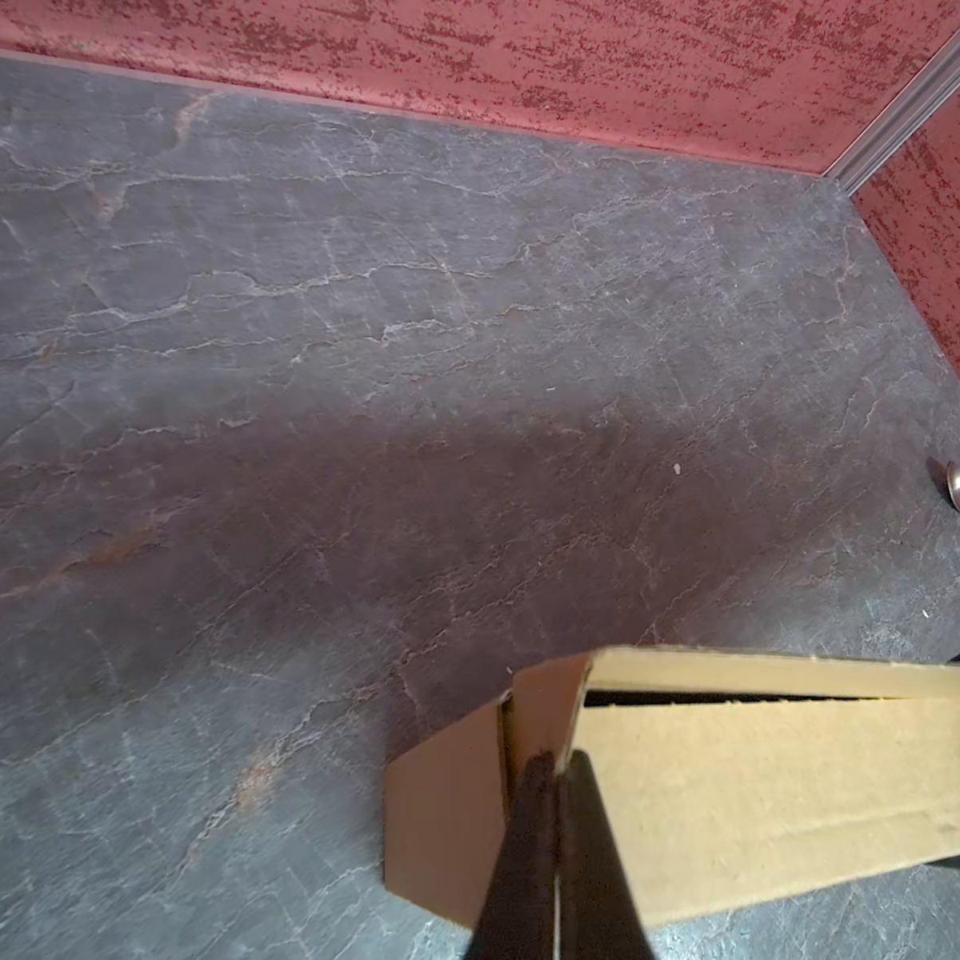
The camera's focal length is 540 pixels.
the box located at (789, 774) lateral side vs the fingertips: right
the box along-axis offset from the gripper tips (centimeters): 3
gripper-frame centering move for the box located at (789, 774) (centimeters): 6 right, 3 down
